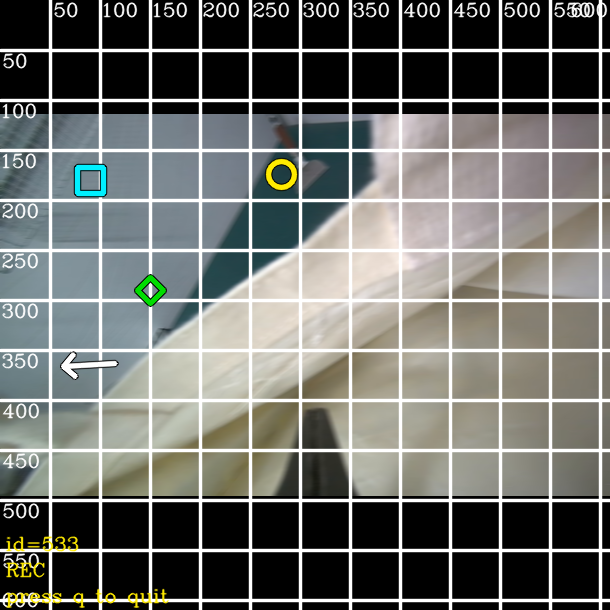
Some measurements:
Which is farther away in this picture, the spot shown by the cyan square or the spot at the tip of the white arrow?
spot at the tip of the white arrow

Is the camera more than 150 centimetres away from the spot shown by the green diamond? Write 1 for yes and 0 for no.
0

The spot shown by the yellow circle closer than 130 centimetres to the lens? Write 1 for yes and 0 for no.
1

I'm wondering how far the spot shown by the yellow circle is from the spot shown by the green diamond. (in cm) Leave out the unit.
49.9

